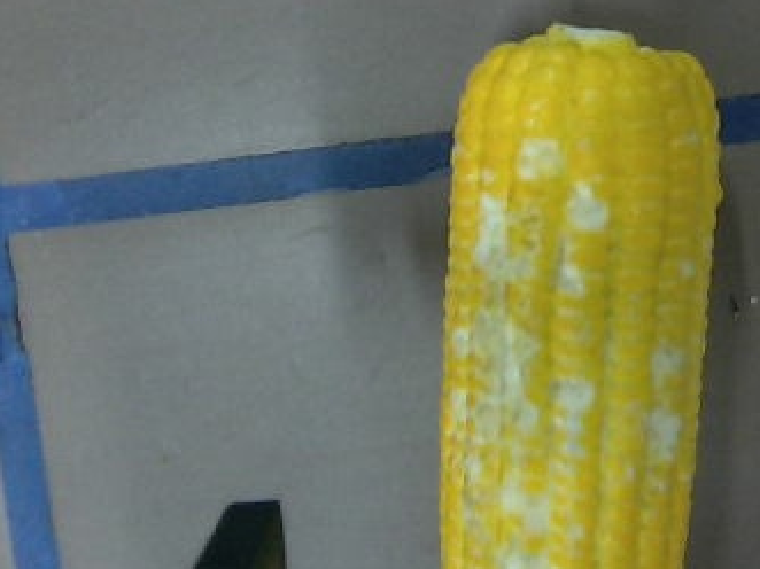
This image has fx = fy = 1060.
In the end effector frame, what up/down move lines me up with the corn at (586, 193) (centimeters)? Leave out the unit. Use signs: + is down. -4.6
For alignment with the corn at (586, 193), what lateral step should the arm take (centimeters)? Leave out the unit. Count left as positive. 0.1
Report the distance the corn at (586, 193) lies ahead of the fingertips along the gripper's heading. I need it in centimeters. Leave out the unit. 2.3
